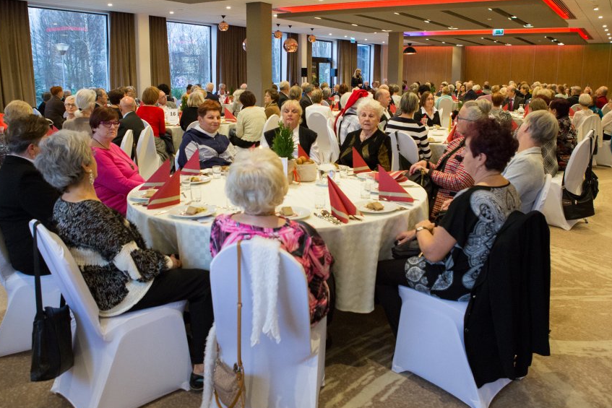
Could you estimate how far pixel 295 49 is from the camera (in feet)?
49.9

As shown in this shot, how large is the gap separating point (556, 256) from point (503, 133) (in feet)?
8.91

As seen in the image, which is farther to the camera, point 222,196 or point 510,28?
point 510,28

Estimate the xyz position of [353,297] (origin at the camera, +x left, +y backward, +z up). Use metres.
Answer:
(-0.24, -2.74, -0.47)

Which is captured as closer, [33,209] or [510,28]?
[33,209]

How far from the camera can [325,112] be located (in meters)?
8.02

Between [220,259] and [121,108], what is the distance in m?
5.10

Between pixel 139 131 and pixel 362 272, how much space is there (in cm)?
376

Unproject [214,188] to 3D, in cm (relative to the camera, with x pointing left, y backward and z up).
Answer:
(56, -334, 10)

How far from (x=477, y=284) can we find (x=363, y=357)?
90 centimetres

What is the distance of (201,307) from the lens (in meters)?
2.50

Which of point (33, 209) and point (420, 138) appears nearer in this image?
point (33, 209)

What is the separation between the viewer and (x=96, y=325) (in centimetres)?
219

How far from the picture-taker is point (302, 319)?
200 cm

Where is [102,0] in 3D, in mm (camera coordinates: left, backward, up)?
(4505, -11898, 4505)

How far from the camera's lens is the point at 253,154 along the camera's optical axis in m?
2.04

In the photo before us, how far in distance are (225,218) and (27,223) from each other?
122 centimetres

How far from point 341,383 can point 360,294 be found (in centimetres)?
45

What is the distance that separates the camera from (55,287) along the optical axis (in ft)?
9.15

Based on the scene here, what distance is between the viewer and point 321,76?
2328 centimetres

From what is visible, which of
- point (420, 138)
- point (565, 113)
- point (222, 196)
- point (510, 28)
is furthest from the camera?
point (510, 28)

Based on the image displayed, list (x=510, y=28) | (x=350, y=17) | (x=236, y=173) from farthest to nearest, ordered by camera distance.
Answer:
1. (x=510, y=28)
2. (x=350, y=17)
3. (x=236, y=173)

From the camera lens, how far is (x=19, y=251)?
8.84 feet
